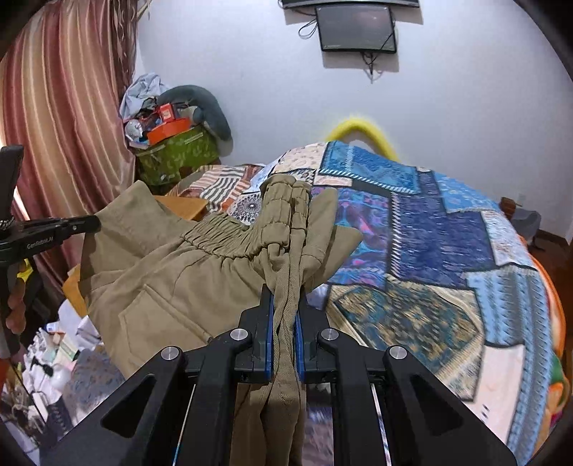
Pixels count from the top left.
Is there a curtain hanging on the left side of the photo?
Yes, there is.

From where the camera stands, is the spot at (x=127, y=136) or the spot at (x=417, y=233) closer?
the spot at (x=417, y=233)

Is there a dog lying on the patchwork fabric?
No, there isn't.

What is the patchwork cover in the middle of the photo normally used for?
It is normally used to cover a bed or keep someone warm.

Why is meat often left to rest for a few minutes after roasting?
Resting helps the meat hold on to its juices when it is cut.

